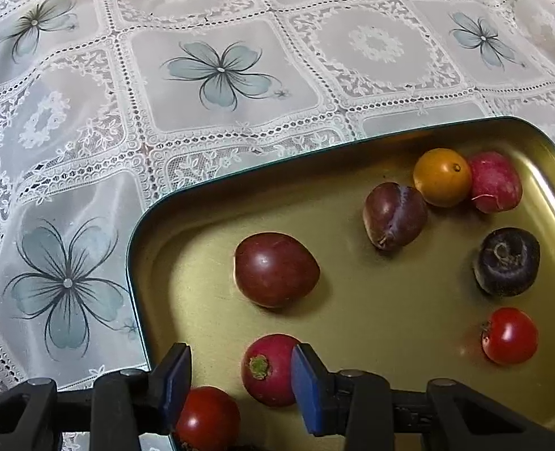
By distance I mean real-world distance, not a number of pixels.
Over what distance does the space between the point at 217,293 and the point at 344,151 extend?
0.355 ft

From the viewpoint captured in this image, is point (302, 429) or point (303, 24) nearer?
point (302, 429)

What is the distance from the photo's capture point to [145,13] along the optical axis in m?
0.31

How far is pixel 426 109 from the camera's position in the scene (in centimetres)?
29.8

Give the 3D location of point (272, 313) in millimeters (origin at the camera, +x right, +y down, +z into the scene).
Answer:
(-2, 47, 223)

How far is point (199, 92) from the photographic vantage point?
268 mm

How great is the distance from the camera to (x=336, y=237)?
246 millimetres

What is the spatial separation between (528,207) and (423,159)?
0.10 meters

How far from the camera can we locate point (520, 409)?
0.22 m

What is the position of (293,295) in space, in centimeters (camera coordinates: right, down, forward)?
(0.8, 3.5, 21.0)

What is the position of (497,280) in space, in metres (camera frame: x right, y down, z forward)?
(0.133, 0.031, 0.228)

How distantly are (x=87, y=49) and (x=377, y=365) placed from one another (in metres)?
0.30

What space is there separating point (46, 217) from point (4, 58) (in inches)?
6.93

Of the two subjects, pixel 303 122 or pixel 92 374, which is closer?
pixel 92 374

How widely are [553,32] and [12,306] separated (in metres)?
0.54

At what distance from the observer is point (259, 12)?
32.9cm

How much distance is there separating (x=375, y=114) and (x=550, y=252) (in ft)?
0.54

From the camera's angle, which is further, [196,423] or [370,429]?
[196,423]

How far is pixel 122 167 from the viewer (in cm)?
23.4

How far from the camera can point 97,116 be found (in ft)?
0.81

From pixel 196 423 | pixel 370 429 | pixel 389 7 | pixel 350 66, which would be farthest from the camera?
pixel 389 7

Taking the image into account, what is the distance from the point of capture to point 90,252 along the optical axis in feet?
0.72

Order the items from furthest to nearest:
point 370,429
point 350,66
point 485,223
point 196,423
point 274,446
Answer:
point 350,66
point 485,223
point 274,446
point 196,423
point 370,429
